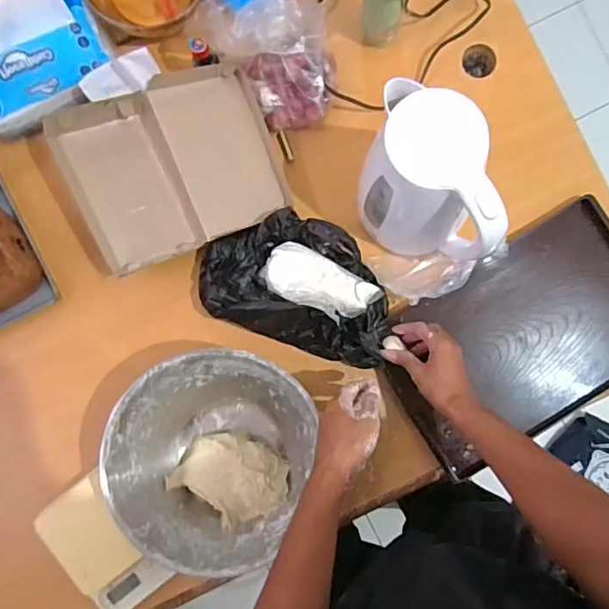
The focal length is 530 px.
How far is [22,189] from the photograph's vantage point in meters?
0.770

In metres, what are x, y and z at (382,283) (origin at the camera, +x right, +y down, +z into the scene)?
(0.106, -0.026, 0.694)

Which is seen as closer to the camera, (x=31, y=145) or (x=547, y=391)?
(x=547, y=391)

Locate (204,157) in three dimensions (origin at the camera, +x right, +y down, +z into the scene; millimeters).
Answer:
(-125, -187, 709)

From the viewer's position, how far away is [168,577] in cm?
68.8

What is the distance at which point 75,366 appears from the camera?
29.09 inches

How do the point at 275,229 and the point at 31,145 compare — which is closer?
the point at 275,229

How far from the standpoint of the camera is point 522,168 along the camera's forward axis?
2.347 feet

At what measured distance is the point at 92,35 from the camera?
694 millimetres

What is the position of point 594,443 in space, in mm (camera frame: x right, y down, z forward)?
(761, 365, 1295)

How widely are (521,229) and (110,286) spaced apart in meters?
0.564

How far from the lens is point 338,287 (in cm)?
68.4

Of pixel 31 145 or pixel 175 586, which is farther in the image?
pixel 31 145

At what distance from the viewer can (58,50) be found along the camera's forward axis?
0.690 meters

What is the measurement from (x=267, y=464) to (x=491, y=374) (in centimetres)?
32.2

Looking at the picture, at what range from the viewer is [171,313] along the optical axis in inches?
30.26

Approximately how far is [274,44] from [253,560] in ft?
2.024

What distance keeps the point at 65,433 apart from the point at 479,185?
61.1 cm

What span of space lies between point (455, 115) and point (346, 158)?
0.741 feet

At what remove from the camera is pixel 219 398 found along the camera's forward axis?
71.4cm

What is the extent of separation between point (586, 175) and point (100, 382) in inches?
27.96
